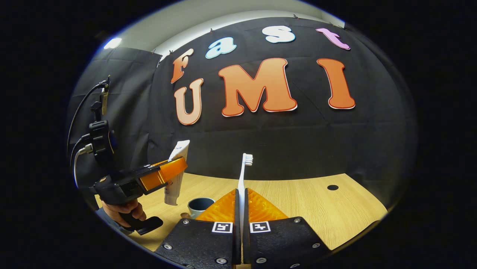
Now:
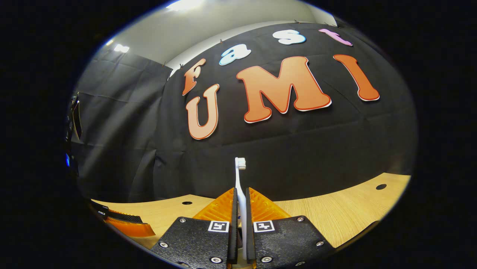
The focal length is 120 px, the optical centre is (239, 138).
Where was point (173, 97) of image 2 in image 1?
[162, 85]
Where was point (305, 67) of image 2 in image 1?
[282, 70]
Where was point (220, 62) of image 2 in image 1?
[207, 55]
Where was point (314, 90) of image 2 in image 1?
[284, 94]
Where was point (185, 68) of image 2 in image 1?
[173, 56]
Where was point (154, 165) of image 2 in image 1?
[147, 147]
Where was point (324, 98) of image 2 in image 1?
[290, 102]
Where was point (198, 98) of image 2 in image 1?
[185, 88]
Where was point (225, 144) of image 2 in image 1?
[207, 131]
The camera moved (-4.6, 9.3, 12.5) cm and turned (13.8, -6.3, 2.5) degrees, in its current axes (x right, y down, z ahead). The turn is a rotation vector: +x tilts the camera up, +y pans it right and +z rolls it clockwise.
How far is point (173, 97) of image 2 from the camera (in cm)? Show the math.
In image 1: (162, 85)
Lens distortion: too large to triangulate
Depth by eye: about 82.7 cm
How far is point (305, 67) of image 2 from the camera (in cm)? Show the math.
In image 1: (282, 70)
Lens distortion: too large to triangulate
Depth by eye: about 36.5 cm
